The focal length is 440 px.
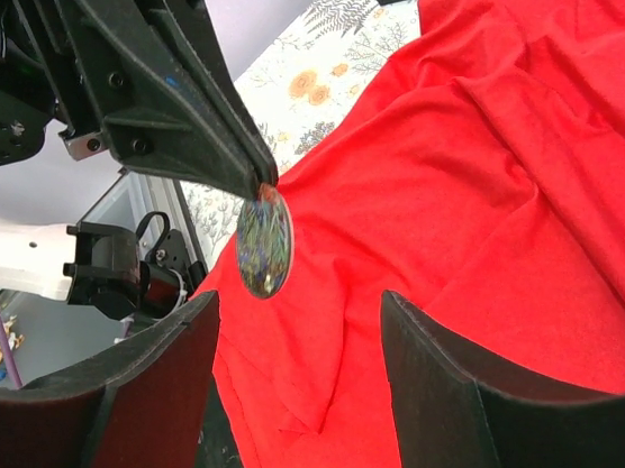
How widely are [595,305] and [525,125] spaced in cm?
14.5

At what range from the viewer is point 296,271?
0.449 m

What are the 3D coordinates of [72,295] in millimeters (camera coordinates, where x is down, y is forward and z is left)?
(60, 421, 234)

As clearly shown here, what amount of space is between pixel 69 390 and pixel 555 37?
1.409 ft

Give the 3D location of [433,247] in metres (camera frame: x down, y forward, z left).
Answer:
(0.012, 0.380, -0.103)

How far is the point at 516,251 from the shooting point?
0.337 meters

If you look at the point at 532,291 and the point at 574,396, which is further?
the point at 532,291

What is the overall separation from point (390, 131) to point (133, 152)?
292 mm

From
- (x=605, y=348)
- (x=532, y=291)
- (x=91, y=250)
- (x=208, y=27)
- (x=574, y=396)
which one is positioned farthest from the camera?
(x=91, y=250)

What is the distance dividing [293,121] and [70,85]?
372mm

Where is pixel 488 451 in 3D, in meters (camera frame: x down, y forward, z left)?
(0.031, 0.062, -0.025)

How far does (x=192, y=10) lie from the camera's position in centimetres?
17.2

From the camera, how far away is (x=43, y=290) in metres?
0.408

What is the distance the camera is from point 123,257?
1.480 ft

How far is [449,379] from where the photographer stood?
7.8 centimetres

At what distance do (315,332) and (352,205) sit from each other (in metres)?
0.129

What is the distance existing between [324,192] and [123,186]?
16.81 inches

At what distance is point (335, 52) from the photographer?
1.799 feet

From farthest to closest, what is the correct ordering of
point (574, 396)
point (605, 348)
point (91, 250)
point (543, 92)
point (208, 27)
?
point (91, 250)
point (543, 92)
point (605, 348)
point (208, 27)
point (574, 396)

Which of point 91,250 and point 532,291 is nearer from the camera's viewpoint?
point 532,291

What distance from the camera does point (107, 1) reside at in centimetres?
15.6

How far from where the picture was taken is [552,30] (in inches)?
14.80

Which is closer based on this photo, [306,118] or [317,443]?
[317,443]
